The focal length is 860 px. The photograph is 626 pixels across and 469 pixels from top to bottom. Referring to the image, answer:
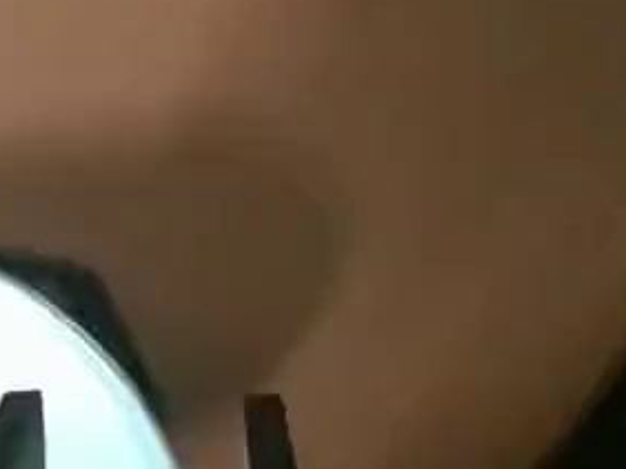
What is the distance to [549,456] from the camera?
61.1cm

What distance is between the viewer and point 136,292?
34.9 cm

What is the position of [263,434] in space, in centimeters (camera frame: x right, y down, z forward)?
(-0.8, 3.0, 13.6)

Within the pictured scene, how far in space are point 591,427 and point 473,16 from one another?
34.8 centimetres

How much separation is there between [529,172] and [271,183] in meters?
0.146

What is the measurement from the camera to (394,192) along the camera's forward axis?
394 millimetres

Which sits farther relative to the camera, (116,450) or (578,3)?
(578,3)

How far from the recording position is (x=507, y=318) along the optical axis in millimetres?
495

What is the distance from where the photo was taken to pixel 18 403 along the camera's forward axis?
0.455 ft

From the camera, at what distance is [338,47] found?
331mm

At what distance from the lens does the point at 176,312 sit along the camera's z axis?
1.205 feet

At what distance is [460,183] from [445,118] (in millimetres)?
41

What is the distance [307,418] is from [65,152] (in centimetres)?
21.7

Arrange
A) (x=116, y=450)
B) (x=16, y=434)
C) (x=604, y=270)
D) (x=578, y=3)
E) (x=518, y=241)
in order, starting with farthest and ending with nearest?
(x=604, y=270)
(x=518, y=241)
(x=578, y=3)
(x=116, y=450)
(x=16, y=434)

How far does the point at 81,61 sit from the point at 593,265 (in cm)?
33.5

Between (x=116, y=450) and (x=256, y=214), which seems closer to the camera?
(x=116, y=450)

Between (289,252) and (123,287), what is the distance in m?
0.077

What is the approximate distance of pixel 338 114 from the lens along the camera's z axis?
0.351 meters

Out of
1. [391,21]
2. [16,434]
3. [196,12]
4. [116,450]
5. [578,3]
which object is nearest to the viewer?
[16,434]

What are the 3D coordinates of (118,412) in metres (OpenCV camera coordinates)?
(-0.060, 0.054, 0.266)

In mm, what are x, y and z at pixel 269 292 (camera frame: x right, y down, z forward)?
(-20, 25, 389)

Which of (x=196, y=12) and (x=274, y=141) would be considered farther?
(x=274, y=141)

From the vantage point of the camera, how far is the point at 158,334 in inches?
14.54
